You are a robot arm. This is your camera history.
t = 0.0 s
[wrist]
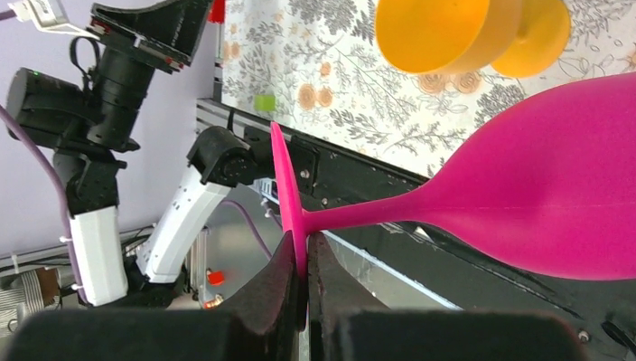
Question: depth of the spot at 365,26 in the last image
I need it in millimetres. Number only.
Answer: 504

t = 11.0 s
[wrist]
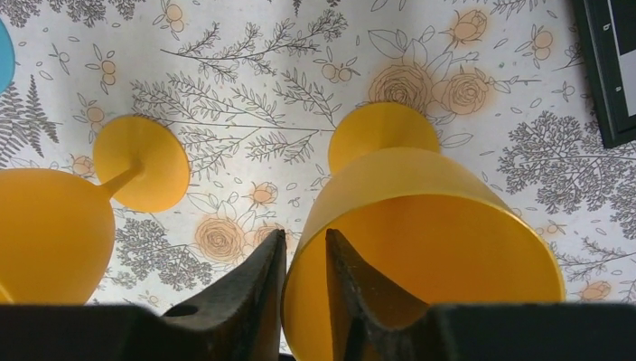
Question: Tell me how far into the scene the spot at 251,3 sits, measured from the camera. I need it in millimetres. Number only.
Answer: 242

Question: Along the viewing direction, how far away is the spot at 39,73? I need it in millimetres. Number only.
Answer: 267

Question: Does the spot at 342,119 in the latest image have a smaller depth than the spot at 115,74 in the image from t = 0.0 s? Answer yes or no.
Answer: yes

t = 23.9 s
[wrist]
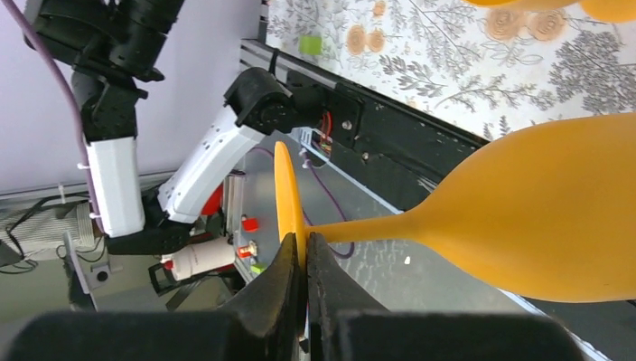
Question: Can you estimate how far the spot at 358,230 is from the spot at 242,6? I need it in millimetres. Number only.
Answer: 770

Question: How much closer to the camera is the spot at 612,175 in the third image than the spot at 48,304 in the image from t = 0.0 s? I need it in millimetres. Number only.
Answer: 627

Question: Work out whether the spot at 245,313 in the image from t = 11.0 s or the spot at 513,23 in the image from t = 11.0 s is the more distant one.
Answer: spot at 513,23 in the image from t = 11.0 s

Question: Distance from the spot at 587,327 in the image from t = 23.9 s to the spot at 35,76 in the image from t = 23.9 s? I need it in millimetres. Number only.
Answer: 847

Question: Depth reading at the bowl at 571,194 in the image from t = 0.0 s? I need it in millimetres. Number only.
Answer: 117

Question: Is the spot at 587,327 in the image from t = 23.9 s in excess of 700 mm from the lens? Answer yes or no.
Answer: no

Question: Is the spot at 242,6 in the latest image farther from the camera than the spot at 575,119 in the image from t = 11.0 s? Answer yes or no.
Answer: yes

